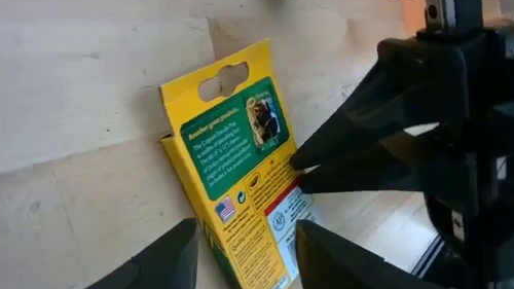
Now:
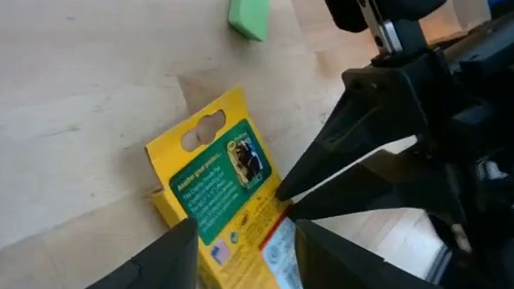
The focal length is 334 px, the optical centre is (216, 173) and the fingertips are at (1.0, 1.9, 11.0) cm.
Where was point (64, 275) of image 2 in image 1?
[72, 206]
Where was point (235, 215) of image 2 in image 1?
[246, 175]
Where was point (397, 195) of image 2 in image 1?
[414, 179]
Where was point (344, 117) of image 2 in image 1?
[373, 92]
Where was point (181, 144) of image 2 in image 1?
[198, 91]
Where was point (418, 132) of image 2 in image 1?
[448, 119]
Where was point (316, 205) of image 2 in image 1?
[328, 178]
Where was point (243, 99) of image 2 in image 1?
[269, 55]
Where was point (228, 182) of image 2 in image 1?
[242, 139]
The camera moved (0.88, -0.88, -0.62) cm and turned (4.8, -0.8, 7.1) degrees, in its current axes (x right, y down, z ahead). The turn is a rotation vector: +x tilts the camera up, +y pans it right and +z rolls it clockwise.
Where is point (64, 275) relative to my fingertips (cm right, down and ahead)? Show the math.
Match in image 1: (72, 206)
Lens distortion: small
Without the rotation = (72, 206) rotated by (-4.8, 0.8, -7.1) degrees = (82, 252)
Parallax in y = 252 - 275 = -23 px
Pixels from centre = 252 - 173 = 79 px
Depth = (focal length * move down - pixels from centre * move ahead) / parallax = (334 * (-0.88) - 79 * (-0.62)) / (-23) = (-293.92 - (-48.98)) / (-23) = -244.94 / (-23) = 10.6 cm
Right of the camera = (x - centre x) * depth / focal length = (64 - 216) * 10.6 / 334 = -4.8 cm
Down from the camera = (y - centre y) * depth / focal length = (275 - 173) * 10.6 / 334 = 3.2 cm
Offset = (right, down, depth) - fingertips = (-4.8, 3.2, 10.6) - (1.0, 1.9, 11.0) = (-5.8, 1.3, -0.4) cm
Between the fingers? no
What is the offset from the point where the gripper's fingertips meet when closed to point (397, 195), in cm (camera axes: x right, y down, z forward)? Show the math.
Match in image 1: (414, 179)
Lens distortion: small
Without the rotation = (414, 179) rotated by (-4.8, 0.8, -7.1) degrees = (422, 182)
Parallax in x = 422 - 397 = 25 px
Pixels from centre = 422 - 216 = 206 px
Depth = (focal length * move right - pixels from centre * move ahead) / parallax = (334 * 0.88 - 206 * (-0.62)) / 25 = (293.92 - (-127.72)) / 25 = 421.64 / 25 = 16.9 cm
Right of the camera = (x - centre x) * depth / focal length = (397 - 216) * 16.9 / 334 = 9.2 cm
Down from the camera = (y - centre y) * depth / focal length = (195 - 173) * 16.9 / 334 = 1.1 cm
Offset = (right, down, depth) - fingertips = (9.2, 1.1, 16.9) - (1.0, 1.9, 11.0) = (8.2, -0.8, 5.9) cm
Between the fingers? no
